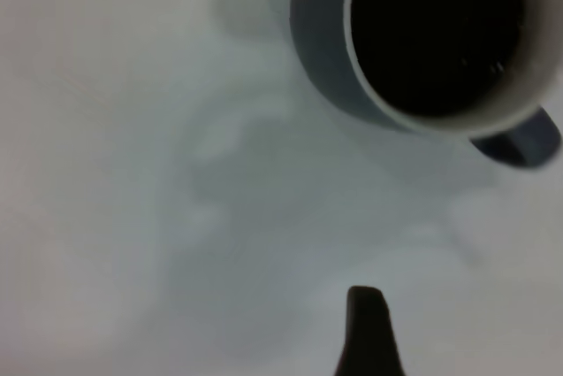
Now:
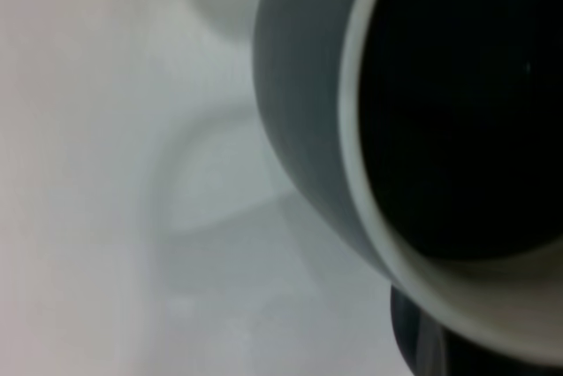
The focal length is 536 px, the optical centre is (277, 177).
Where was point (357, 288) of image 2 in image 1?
out of view
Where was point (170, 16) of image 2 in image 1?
out of view
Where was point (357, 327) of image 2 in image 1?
out of view
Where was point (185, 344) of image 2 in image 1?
out of view
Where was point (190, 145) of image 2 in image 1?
out of view
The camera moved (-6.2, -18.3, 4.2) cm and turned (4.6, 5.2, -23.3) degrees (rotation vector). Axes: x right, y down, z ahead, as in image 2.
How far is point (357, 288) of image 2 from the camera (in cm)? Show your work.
Same point in image 1: out of view, so can't triangulate
Depth by eye ~ 19.3 cm
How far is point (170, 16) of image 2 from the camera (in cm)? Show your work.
Same point in image 1: out of view, so can't triangulate
Depth by eye ~ 16.1 cm
